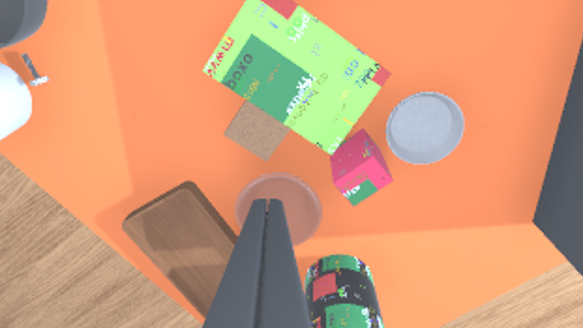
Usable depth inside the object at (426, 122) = 1.1 centimetres
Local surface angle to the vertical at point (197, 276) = 89°
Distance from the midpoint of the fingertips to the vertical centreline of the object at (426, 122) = 12.6 centimetres
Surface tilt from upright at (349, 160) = 1°
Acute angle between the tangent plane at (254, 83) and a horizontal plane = 9°
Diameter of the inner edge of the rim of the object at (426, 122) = 6.6 centimetres
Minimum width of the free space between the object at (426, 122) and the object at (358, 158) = 0.9 centimetres
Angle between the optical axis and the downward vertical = 26°
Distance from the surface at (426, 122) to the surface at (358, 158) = 8.3 centimetres
